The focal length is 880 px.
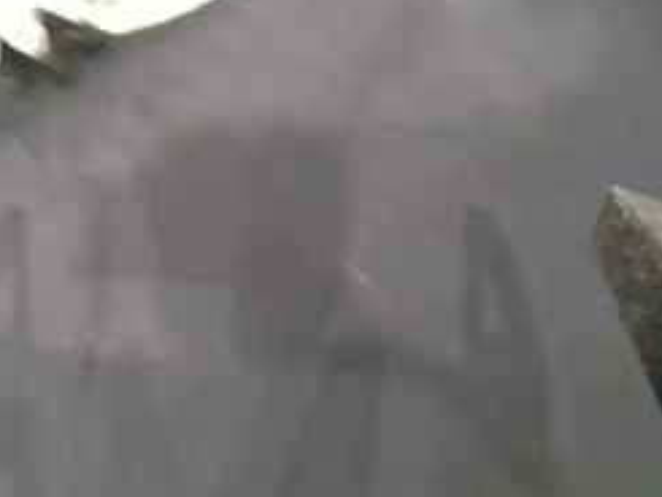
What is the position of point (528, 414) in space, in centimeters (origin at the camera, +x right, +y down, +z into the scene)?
(4.2, 3.6, 20.0)

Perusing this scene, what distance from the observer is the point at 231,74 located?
188 mm

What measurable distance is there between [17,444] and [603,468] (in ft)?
0.424

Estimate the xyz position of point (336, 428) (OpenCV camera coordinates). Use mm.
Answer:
(1, 40, 196)

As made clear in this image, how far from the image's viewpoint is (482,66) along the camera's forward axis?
193 mm

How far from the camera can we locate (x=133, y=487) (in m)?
0.193

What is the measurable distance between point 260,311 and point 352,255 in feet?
0.077

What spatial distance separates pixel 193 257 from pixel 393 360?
0.049 metres

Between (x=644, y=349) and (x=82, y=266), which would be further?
(x=82, y=266)

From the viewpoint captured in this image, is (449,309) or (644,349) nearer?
(644,349)

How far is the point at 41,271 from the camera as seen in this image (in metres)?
0.188

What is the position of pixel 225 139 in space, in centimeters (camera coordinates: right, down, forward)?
(-2.3, -2.4, 18.9)

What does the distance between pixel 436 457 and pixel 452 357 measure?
0.022m

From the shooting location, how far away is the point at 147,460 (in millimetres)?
193

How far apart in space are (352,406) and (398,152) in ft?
0.184

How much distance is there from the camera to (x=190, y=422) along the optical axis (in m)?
0.193

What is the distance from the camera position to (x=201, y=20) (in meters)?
0.187

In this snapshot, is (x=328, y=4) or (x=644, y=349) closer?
(x=644, y=349)

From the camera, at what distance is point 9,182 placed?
0.186m

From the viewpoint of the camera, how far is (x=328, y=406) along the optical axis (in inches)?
7.70

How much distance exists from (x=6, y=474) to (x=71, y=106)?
0.085 m
